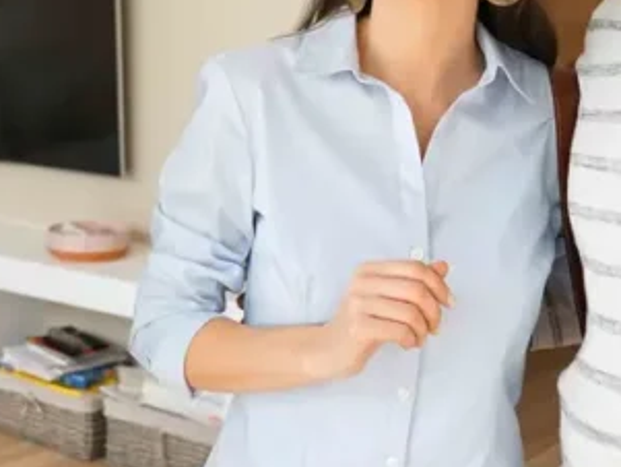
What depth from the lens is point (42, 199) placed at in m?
4.56

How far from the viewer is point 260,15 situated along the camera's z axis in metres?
3.96

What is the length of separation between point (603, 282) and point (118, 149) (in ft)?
10.4

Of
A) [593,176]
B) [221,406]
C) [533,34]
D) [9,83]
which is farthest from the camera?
[9,83]

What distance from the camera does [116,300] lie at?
3896 mm

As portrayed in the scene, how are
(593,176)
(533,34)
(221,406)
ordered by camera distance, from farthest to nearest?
(221,406) → (533,34) → (593,176)

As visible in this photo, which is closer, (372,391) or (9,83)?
(372,391)

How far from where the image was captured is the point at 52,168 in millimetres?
4440

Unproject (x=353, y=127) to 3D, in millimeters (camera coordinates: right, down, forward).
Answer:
(38, -98, 1322)

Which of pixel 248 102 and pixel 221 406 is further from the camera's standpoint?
pixel 221 406

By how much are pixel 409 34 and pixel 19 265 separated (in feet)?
9.70

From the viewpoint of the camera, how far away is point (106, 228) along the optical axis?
4178 mm

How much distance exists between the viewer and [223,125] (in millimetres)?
1334

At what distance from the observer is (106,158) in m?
4.27

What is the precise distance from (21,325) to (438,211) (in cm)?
344

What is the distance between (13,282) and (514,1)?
3.00 m

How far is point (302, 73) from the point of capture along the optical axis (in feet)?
4.38

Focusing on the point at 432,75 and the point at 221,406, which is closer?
the point at 432,75

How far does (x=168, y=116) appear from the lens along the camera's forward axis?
421 cm

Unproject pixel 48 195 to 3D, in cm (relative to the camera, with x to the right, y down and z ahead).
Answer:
(-85, -12, 454)

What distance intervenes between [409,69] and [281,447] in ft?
1.23

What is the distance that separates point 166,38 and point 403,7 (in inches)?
114

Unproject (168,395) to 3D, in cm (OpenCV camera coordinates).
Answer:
(-40, 45, 398)
